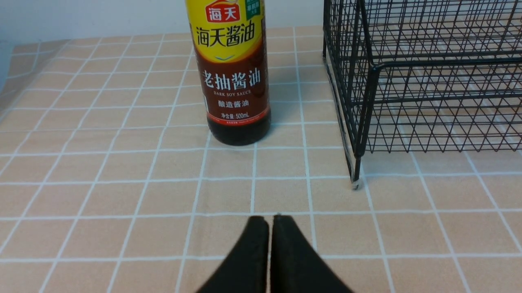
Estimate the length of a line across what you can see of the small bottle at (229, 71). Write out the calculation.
True size ≈ 6.0 cm
Edges: (199, 73), (267, 69)
Apparent size = √((267 − 199)² + (73 − 69)²) = 68 px
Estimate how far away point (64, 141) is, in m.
0.384
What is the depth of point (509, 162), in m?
0.335
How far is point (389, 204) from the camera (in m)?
0.305
